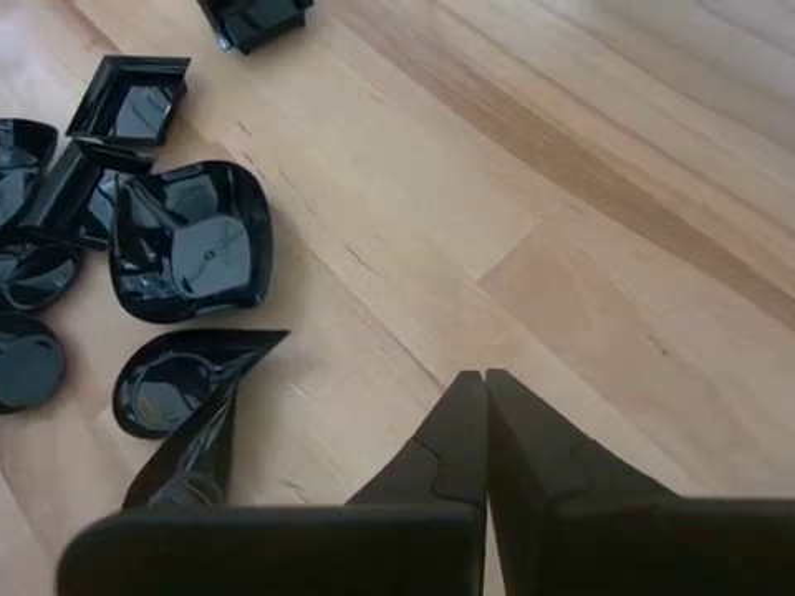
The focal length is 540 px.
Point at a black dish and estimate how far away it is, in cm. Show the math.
Position in the image: (192, 221)
Edge pixels: (111, 258), (271, 226)
Apparent size = sqrt((271 - 111)^2 + (258 - 226)^2) = 163 px
True size ≈ 8.1 cm
Distance from the camera = focal length * true size / apparent size = 540 * 8.1 / 163 = 26.8 cm
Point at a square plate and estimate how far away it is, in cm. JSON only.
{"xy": [136, 90], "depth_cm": 32.9}
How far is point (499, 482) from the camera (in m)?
0.086
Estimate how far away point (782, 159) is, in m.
0.262
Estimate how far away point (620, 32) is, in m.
0.305
